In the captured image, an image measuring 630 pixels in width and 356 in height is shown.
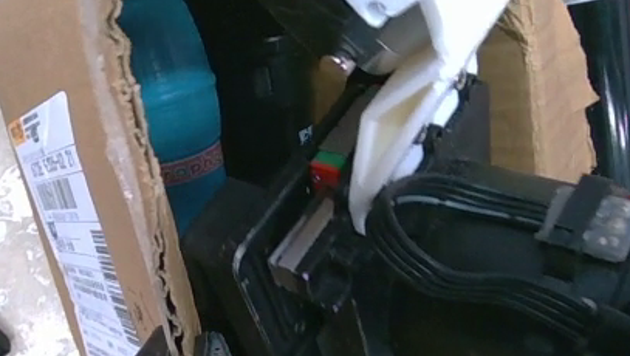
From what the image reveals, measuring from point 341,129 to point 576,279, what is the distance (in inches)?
2.31

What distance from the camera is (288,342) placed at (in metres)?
0.159

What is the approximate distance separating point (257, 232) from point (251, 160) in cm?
13.9

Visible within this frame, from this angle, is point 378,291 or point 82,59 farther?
point 378,291

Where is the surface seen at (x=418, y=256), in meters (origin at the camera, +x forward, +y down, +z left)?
(0.151, 0.017, -0.022)

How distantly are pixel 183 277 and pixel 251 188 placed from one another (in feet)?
0.082

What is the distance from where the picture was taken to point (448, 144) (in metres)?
0.166

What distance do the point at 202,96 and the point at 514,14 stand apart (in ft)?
0.338

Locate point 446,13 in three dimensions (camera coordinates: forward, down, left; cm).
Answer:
(11.8, -2.7, -2.1)

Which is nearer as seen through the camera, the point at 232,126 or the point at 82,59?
the point at 82,59

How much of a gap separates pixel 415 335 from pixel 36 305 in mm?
223

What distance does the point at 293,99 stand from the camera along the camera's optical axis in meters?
0.269

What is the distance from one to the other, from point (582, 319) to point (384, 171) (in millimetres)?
49

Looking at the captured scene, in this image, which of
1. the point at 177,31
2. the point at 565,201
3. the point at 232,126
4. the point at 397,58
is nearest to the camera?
the point at 397,58

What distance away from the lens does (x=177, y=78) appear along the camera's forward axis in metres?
0.230

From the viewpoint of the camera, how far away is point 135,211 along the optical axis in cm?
13.6

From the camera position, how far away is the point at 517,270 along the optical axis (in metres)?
0.149

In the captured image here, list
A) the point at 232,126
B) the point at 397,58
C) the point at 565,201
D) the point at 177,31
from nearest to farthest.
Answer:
the point at 397,58
the point at 565,201
the point at 177,31
the point at 232,126

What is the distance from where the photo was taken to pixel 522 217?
0.153m

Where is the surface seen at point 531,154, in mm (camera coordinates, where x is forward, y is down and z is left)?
(228, -7, -69)

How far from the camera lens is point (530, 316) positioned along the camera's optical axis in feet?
0.473

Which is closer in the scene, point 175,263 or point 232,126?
point 175,263

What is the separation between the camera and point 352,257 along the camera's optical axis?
0.467 ft
